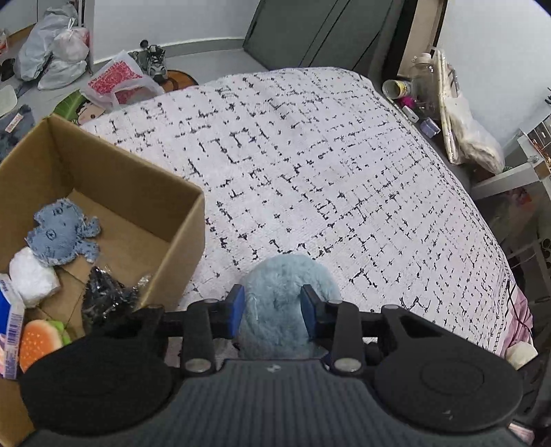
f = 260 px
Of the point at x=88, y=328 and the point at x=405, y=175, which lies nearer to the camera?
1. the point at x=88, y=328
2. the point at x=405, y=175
1. the point at x=88, y=328
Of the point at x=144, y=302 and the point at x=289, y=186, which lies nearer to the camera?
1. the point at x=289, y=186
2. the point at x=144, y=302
2. the point at x=144, y=302
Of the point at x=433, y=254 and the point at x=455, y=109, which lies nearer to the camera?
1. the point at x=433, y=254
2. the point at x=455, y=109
1. the point at x=433, y=254
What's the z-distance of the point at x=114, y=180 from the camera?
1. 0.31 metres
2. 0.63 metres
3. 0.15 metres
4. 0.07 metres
3. 0.15 metres
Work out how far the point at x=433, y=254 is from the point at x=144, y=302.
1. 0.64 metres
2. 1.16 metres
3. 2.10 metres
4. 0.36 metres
4. 0.36 metres
